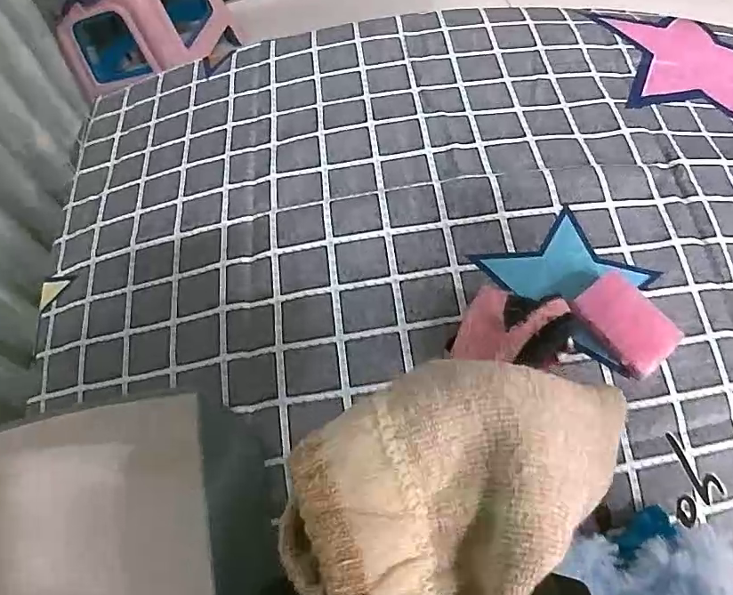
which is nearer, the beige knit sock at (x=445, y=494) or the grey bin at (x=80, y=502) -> the beige knit sock
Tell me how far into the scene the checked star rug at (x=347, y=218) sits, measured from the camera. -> 408 mm
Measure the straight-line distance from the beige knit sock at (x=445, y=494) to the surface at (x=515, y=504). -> 11 mm
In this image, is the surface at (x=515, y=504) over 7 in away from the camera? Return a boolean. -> false
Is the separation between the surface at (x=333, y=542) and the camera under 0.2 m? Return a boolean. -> true
